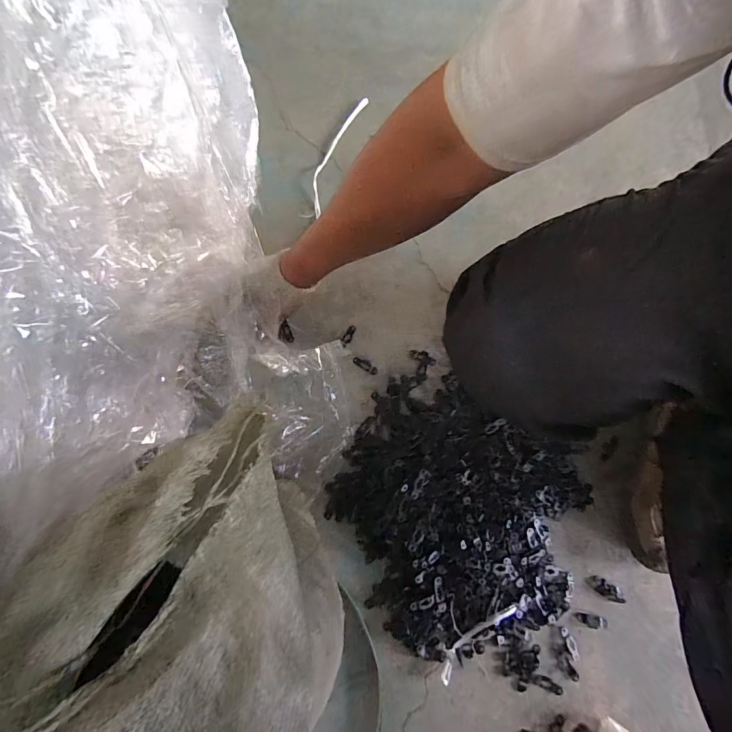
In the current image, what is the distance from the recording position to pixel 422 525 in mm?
558

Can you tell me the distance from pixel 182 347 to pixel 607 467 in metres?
0.633

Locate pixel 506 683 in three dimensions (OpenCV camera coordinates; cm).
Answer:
(19.6, 44.4, 55.1)

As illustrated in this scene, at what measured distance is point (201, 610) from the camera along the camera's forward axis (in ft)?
0.951

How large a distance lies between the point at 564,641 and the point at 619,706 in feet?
0.369

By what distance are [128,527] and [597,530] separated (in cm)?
62.1

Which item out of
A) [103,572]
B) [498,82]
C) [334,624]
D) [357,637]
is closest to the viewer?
[498,82]

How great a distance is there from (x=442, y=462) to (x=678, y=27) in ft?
1.690

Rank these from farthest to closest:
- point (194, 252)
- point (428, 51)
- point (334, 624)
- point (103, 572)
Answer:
point (428, 51) > point (194, 252) > point (334, 624) > point (103, 572)

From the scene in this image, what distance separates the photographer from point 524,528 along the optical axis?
0.572 metres

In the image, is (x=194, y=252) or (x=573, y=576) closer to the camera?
(x=194, y=252)

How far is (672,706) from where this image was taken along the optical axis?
558mm

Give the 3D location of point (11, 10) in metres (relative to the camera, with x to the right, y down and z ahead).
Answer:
(-0.253, -0.253, 0.281)

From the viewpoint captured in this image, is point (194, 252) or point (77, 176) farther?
point (194, 252)

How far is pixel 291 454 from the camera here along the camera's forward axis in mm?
594

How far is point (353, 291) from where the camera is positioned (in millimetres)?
674

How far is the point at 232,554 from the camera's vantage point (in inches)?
12.26

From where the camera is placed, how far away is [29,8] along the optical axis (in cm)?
28.6

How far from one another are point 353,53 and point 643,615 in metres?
1.096

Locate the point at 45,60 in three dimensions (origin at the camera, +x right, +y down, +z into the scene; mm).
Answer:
(-235, -224, 289)

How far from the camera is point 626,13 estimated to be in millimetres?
185

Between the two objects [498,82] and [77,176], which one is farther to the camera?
[77,176]

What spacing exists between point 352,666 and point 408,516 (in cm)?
22.3
